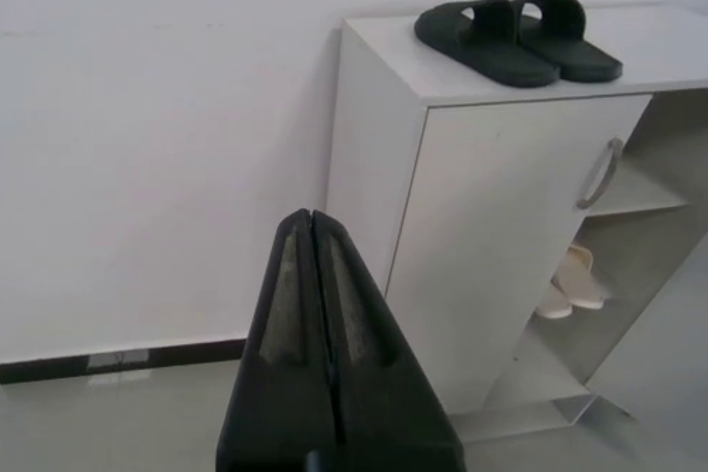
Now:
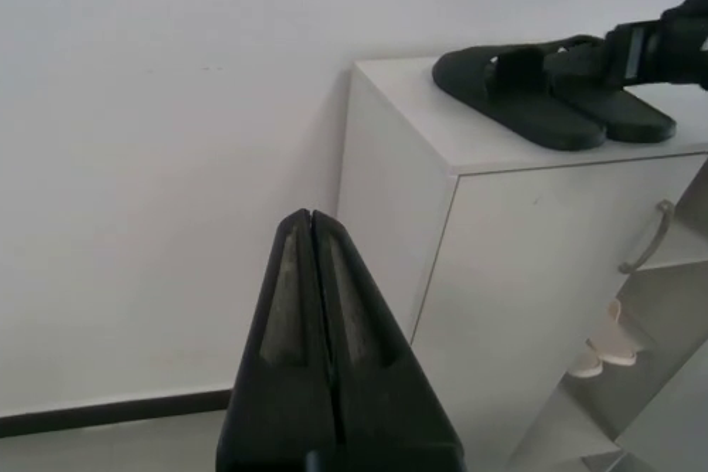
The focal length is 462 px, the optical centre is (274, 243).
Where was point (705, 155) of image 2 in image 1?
[650, 95]
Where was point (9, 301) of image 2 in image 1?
[27, 246]
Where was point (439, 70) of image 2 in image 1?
[420, 24]
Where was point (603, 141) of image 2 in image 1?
[558, 80]
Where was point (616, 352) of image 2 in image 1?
[584, 296]
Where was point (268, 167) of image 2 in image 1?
[266, 121]
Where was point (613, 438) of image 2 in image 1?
[583, 382]
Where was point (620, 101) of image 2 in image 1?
[574, 46]
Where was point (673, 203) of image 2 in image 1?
[622, 141]
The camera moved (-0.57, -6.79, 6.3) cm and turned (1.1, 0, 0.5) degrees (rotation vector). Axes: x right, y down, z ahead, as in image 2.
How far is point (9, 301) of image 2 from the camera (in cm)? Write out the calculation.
Match in image 1: (27, 246)
Lens distortion: small
With the camera's turn undone = (27, 246) rotated by (-1.1, 0, -0.5) degrees = (27, 257)
Parallax in y = 257 - 301 = -44 px
Pixels from centre = 257 - 243 = 14 px
Depth = (focal length × move down - pixels from centre × move ahead) / parallax = (462 × (-6.79) - 14 × 6.3) / (-44) = (-3136.98 - 88.2) / (-44) = -3225.18 / (-44) = 73.3 cm
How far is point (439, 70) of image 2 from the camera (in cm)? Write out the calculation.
Match in image 1: (420, 24)
Lens distortion: small
With the camera's turn undone = (420, 24) rotated by (-1.1, 0, -0.5) degrees = (417, 34)
Parallax in y = 34 - 70 = -36 px
Pixels from centre = 34 - 243 = -209 px
Depth = (focal length × move down - pixels from centre × move ahead) / parallax = (462 × (-6.79) - (-209) × 6.3) / (-36) = (-3136.98 - (-1316.7)) / (-36) = -1820.28 / (-36) = 50.6 cm
